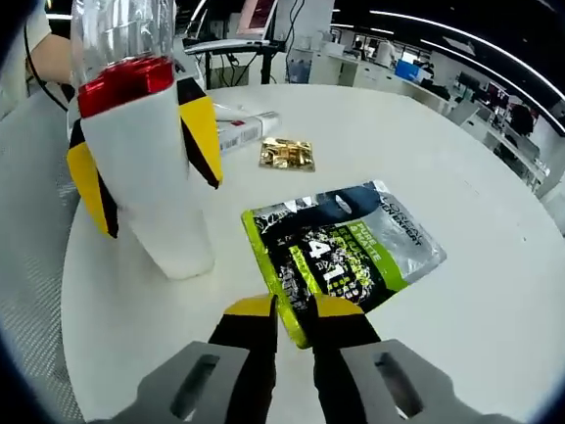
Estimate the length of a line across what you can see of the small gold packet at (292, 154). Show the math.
Physical size ≈ 6.3 cm
Endpoints: (261, 151), (312, 157)
Apparent size = √((312 - 261)² + (157 - 151)²) = 51 px
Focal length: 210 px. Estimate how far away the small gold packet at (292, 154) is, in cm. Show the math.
Depth = focal length · physical size / apparent size = 210 · 6.3 / 51 = 25.9 cm
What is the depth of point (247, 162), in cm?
22.9
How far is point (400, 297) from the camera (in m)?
0.128
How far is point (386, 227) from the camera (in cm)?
17.8
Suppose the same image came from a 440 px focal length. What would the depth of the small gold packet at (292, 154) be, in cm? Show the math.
Depth = focal length · physical size / apparent size = 440 · 6.3 / 51 = 54.4 cm
